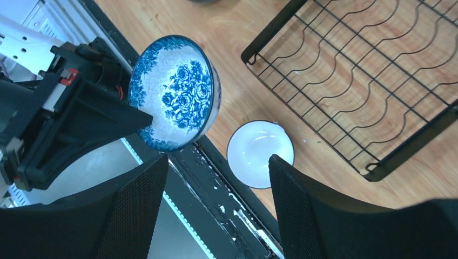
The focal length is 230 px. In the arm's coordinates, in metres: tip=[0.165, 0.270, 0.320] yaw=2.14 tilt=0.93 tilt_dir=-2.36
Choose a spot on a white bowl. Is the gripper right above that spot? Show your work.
White bowl: at (260, 140)
Going straight down, the gripper lands at: (267, 143)
Error right in the picture ≈ -0.012 m
Error up in the picture ≈ 0.007 m
Picture right, in the arm's axes = (cos(yaw), sin(yaw)) = (cos(2.14), sin(2.14)) = (-0.539, 0.842)
Picture up, in the arm's axes = (-sin(yaw), cos(yaw)) = (-0.842, -0.539)
Move = error right · picture right + error up · picture up = -0.012 · (-0.539, 0.842) + 0.007 · (-0.842, -0.539) = (0.001, -0.014) m
New position = tip + move = (0.165, 0.270) + (0.001, -0.014) = (0.166, 0.256) m
Length of the move = √(0.001² + (-0.014)²) = 0.014 m
Lined up (within 0.02 m)? 0.014 < 0.02, so yes
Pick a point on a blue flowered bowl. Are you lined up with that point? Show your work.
Blue flowered bowl: at (175, 86)
Going straight down, the gripper lands at: (267, 143)
Error right in the picture ≈ -0.088 m
Error up in the picture ≈ 0.074 m
Picture right, in the arm's axes = (cos(yaw), sin(yaw)) = (cos(2.14), sin(2.14)) = (-0.539, 0.842)
Picture up, in the arm's axes = (-sin(yaw), cos(yaw)) = (-0.842, -0.539)
Move = error right · picture right + error up · picture up = -0.088 · (-0.539, 0.842) + 0.074 · (-0.842, -0.539) = (-0.015, -0.114) m
New position = tip + move = (0.165, 0.270) + (-0.015, -0.114) = (0.150, 0.156) m
Length of the move = √((-0.015)² + (-0.114)²) = 0.115 m
Lined up (within 0.02 m)? 0.115 ≥ 0.02, so no
